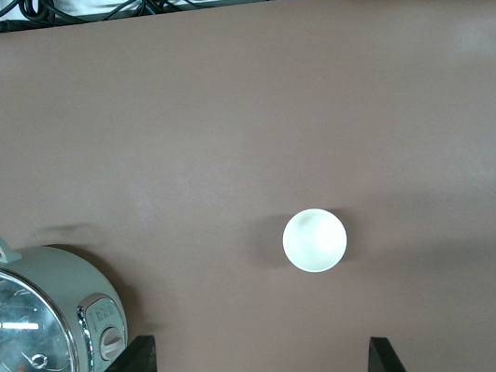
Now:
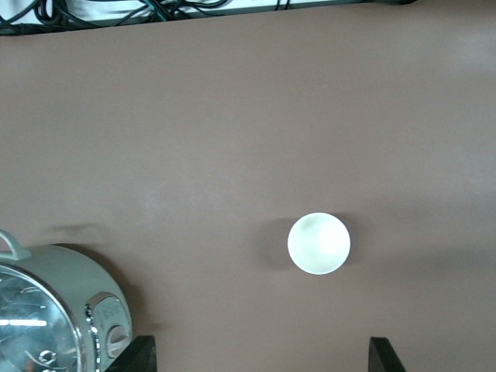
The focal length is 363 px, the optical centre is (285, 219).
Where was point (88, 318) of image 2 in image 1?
[80, 320]
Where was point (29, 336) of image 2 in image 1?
[20, 340]
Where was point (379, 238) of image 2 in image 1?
[378, 234]
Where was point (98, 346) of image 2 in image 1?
[91, 348]
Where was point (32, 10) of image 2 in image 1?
[17, 6]
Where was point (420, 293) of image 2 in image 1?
[421, 288]
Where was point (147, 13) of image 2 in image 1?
[135, 6]
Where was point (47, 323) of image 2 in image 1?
[39, 326]
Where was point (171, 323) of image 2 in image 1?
[167, 323]
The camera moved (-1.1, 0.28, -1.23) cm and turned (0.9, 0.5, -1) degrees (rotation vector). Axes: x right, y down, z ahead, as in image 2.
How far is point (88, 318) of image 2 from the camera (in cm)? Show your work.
Same point in image 1: (80, 320)
Lens distortion: small
Corrected for the turn = (80, 320) rotated by (-0.9, -0.5, 1) degrees = (73, 323)
Parallax in x = 73 - 88 = -15 px
Pixels from centre = 73 - 285 = -212 px
Depth = (focal length × move right - pixels from centre × move ahead) / parallax = (363 × (-1.1) - (-212) × (-1.23)) / (-15) = (-399.3 - 260.76) / (-15) = -660.06 / (-15) = 44.0 cm
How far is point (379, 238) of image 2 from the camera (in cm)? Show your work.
Same point in image 1: (378, 234)
Lens distortion: small
Corrected for the turn = (378, 234) rotated by (-0.9, -0.5, 1) degrees = (374, 241)
Parallax in x = 374 - 379 = -5 px, too small to triangulate
Estimated depth ≈ 53.3 cm
